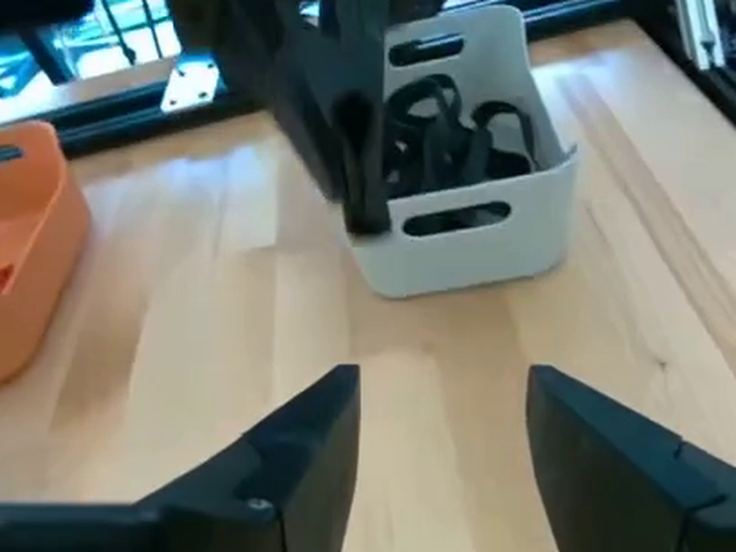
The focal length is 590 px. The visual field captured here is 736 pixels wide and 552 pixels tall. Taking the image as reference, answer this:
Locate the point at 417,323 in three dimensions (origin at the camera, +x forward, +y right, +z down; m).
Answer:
(0.342, 0.029, 0.028)

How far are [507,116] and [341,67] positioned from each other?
0.283 meters

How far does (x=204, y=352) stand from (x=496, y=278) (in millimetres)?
185

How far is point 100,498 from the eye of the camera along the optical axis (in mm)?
314

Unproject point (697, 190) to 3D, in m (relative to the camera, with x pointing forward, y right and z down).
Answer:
(0.360, 0.209, -0.054)

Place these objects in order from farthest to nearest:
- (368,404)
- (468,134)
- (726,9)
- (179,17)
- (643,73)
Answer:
(726,9) > (643,73) > (468,134) > (368,404) > (179,17)

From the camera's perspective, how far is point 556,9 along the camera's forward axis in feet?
1.716

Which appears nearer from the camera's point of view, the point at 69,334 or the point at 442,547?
the point at 442,547

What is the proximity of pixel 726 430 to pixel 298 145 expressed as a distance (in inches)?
9.22

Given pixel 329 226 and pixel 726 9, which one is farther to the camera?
pixel 726 9

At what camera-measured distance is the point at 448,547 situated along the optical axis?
25.4 cm

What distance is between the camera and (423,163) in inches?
15.27

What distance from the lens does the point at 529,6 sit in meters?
0.546

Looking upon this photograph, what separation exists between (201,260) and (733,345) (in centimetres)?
33.9

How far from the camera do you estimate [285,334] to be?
0.360m

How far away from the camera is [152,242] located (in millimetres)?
455

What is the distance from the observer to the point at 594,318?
0.315 meters

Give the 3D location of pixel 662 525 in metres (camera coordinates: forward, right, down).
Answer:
(0.061, 0.032, 0.027)

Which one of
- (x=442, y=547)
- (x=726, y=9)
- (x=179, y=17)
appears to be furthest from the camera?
(x=726, y=9)

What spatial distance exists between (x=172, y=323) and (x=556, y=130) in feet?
0.889

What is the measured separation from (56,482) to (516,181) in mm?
296

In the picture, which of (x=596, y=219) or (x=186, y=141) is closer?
(x=596, y=219)

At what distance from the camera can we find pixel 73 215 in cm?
45.6
